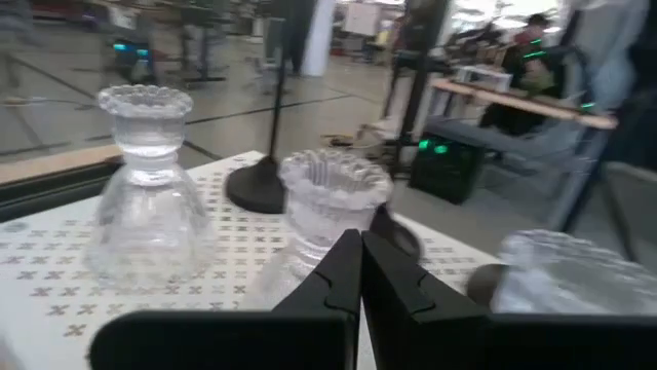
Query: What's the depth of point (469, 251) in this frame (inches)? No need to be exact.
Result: 10
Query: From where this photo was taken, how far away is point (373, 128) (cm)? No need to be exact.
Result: 353
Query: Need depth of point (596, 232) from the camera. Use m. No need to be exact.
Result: 2.46
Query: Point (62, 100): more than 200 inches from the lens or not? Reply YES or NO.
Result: NO.
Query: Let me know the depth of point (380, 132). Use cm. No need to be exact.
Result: 346
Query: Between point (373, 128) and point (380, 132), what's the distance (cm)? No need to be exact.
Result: 10
